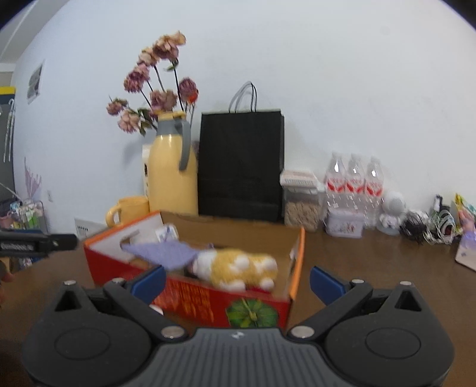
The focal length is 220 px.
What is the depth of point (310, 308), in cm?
28.8
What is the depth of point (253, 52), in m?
0.609
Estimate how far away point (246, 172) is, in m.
0.622
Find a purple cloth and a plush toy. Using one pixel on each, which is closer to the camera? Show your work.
Purple cloth: pixel (172, 254), depth ≈ 31.5 cm
Plush toy: pixel (230, 269), depth ≈ 27.2 cm
Compare the depths: 27.2 < 31.5
Answer: plush toy
